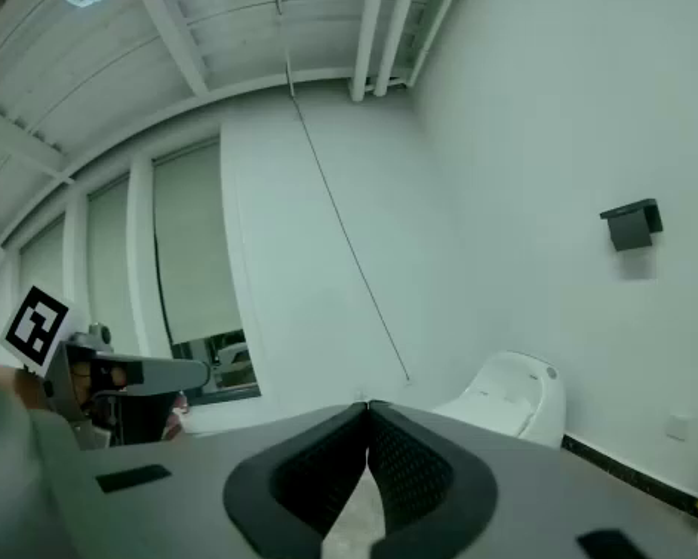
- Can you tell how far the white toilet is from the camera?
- 0.72 m
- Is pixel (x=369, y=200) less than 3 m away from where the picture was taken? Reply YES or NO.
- YES
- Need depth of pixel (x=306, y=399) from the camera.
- 1.36 m
